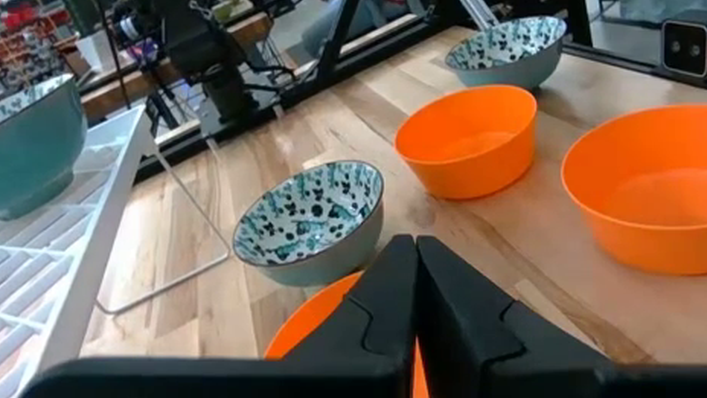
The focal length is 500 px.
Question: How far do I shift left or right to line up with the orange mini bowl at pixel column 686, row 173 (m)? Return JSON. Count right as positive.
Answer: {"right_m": 0.195}

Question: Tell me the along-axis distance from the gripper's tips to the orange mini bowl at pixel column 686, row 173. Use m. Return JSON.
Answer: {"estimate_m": 0.212}

